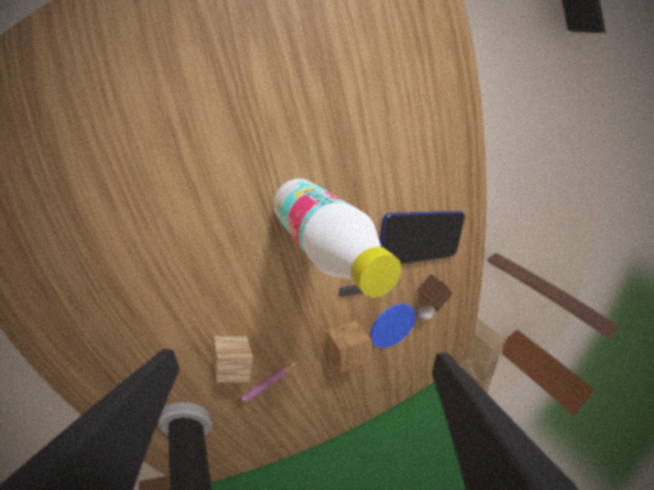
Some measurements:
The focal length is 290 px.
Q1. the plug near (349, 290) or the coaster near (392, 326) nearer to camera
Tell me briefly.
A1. the plug

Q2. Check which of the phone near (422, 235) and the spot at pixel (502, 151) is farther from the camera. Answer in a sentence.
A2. The spot at pixel (502, 151) lies farther out.

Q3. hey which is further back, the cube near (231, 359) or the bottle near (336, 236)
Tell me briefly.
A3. The cube, I'd say.

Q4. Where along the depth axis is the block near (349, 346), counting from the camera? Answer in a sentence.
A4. I'd say 38.7 cm.

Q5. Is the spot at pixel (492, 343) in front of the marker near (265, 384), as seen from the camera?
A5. no

